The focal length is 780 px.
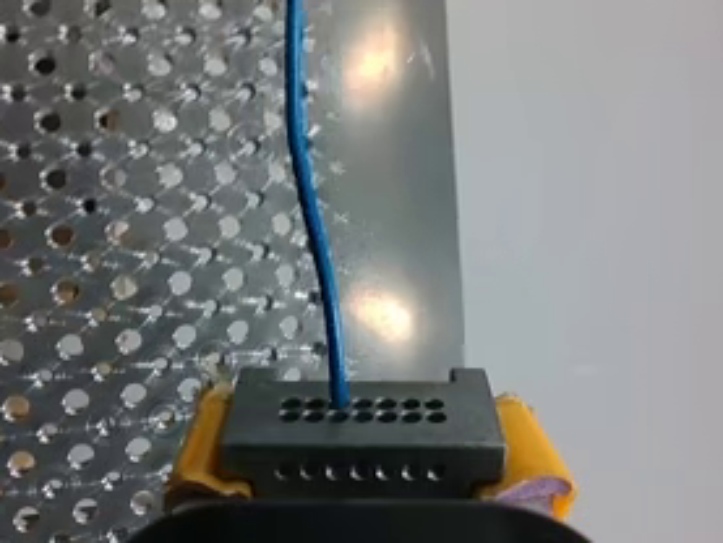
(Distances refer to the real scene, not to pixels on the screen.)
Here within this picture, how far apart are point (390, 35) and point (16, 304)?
0.563ft

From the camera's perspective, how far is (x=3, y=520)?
0.896 feet

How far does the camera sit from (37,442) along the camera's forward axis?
0.906 feet

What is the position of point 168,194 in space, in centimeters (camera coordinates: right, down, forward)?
(-7.1, -2.8, 28.8)

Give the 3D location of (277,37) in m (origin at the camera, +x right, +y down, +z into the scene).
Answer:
(-0.031, -0.087, 0.299)

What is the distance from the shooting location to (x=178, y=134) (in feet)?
0.949

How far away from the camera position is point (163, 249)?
0.944 ft

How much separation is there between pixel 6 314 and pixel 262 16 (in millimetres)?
142

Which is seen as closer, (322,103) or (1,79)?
(1,79)

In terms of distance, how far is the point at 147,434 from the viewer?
28.6 cm

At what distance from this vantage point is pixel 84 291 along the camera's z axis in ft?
0.920

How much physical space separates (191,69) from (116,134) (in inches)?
1.44

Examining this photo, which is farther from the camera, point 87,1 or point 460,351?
point 460,351

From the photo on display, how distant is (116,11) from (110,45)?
0.012 meters

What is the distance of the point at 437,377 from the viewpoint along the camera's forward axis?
1.038 ft

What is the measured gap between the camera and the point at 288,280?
30.0cm

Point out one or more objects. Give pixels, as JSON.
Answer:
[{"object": "blue cable", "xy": [311, 204]}, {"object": "black connector", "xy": [364, 432]}]

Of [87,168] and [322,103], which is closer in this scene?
[87,168]
